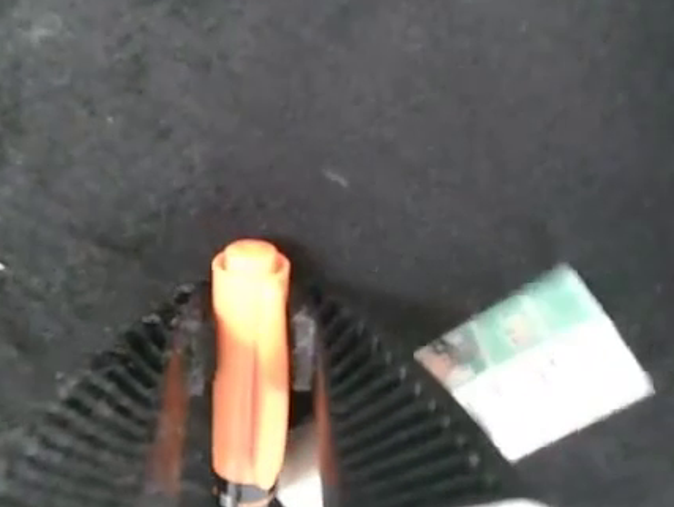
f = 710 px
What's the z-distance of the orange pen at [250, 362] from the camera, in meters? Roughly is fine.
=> About 0.13 m.
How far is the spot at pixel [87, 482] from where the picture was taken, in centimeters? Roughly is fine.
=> About 9 cm.
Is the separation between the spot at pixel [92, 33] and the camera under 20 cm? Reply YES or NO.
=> YES.
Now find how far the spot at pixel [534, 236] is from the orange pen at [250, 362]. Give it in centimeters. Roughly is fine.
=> About 6 cm.
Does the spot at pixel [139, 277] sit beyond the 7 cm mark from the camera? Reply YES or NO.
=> YES.
